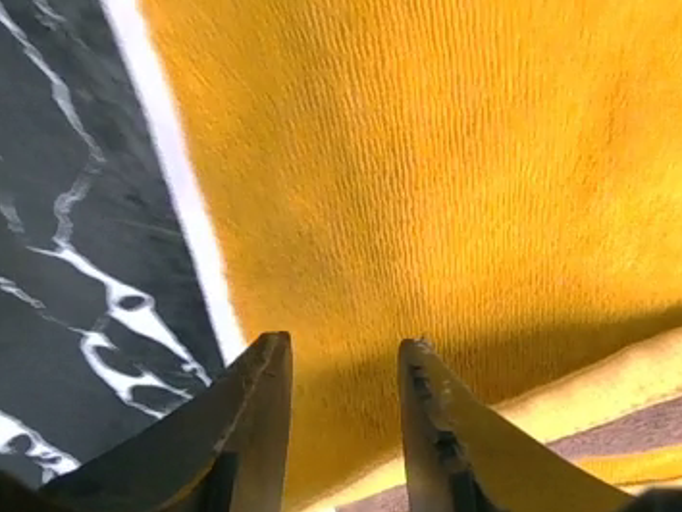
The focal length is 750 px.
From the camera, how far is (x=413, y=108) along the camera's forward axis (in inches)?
5.71

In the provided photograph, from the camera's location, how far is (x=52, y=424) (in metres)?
0.202

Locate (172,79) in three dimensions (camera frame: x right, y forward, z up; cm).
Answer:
(-3.3, 14.7, 3.4)

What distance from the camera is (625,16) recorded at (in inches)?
5.28

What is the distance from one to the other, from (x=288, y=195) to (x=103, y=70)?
0.145 ft

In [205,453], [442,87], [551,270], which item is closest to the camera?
[205,453]

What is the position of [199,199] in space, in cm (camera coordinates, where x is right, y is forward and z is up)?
(-3.0, 16.1, 1.2)

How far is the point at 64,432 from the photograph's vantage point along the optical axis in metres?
0.204

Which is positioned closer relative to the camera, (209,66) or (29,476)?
(209,66)

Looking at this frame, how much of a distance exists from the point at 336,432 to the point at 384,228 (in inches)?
2.33

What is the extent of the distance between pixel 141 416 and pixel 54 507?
0.545 feet

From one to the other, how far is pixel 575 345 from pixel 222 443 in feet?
0.367

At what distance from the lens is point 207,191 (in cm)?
15.9

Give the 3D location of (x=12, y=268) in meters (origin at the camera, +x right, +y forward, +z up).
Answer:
(-0.076, 0.174, -0.003)

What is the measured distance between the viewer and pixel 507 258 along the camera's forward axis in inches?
6.43

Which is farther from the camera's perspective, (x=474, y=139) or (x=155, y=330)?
(x=155, y=330)

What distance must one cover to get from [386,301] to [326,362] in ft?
0.077

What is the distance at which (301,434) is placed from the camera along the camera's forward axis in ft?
0.619

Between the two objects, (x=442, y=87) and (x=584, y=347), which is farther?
(x=584, y=347)

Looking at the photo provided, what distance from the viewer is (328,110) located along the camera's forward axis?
0.481 feet

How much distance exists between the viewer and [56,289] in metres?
0.178

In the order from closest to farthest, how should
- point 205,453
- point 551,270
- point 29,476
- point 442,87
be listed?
point 205,453
point 442,87
point 551,270
point 29,476

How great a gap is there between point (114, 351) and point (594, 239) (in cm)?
11.8
